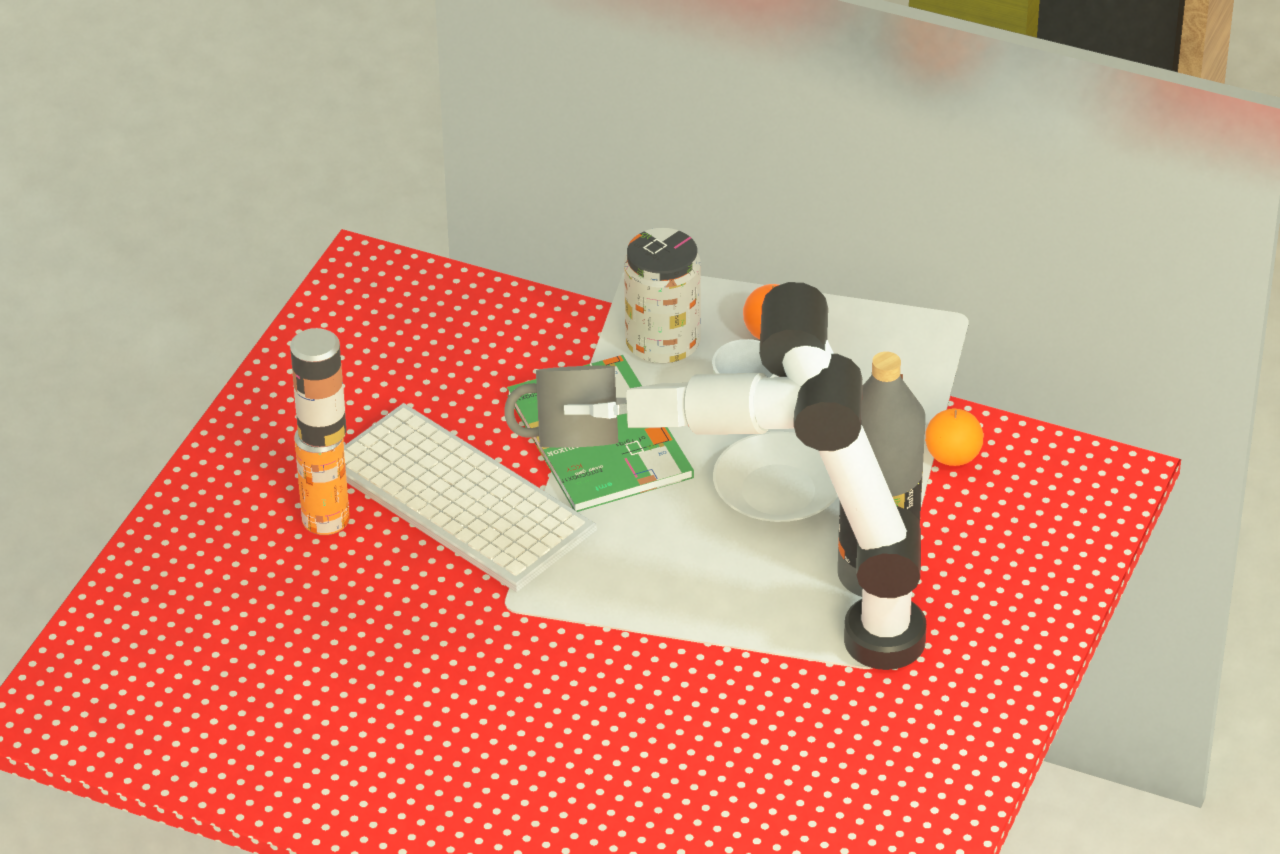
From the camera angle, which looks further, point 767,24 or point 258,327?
point 258,327

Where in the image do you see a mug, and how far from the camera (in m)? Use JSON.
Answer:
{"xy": [561, 394], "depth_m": 4.081}

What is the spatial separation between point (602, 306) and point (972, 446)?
20.15 inches

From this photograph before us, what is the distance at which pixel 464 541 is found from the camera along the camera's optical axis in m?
4.423

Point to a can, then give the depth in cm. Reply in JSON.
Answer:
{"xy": [322, 487], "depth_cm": 440.4}

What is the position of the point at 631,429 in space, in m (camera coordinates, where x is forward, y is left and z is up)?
(4.559, 0.010, -0.003)

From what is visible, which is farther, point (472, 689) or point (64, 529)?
point (64, 529)

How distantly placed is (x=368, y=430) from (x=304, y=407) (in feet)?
0.787

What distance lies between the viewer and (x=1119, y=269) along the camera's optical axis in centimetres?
480.1

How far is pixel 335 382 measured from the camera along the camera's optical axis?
4311 millimetres

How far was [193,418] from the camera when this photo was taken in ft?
19.468

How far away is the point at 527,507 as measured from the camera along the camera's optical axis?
4.461 meters

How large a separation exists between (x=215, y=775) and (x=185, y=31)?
265.7 centimetres

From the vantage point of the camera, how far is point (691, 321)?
4629mm

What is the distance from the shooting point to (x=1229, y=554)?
502.9 cm

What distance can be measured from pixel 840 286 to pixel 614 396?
3.110ft

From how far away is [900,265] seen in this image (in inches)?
194.45

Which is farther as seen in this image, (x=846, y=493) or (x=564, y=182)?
(x=564, y=182)

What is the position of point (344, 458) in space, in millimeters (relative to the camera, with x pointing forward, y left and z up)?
(4409, 326, -35)
